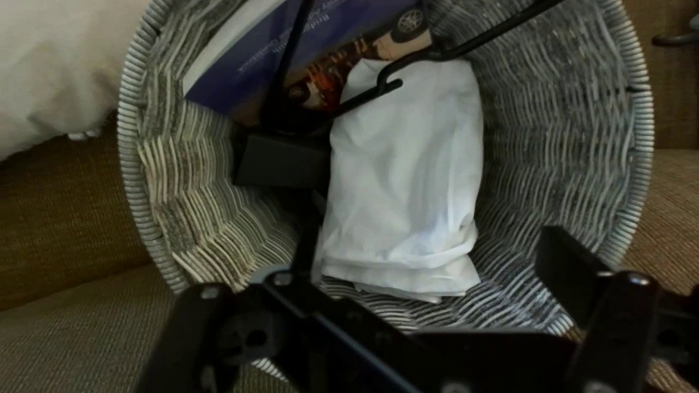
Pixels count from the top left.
> Work out how far the spot at pixel x=546, y=63 is from the camera's viewpoint. [inches]
10.3 in
> Work out how far the spot at pixel x=37, y=22 is from the camera's viewpoint. [inches]
11.1 in
> Work out how far the white pillow case seen at x=407, y=174 is from the camera's viewpoint. [inches]
12.2 in
> Work out how far the spot at pixel x=251, y=82 is from the camera's viewpoint. [inches]
10.3 in
> Work out how far the spot at pixel x=281, y=66 is from the camera's viewpoint. [inches]
10.1 in
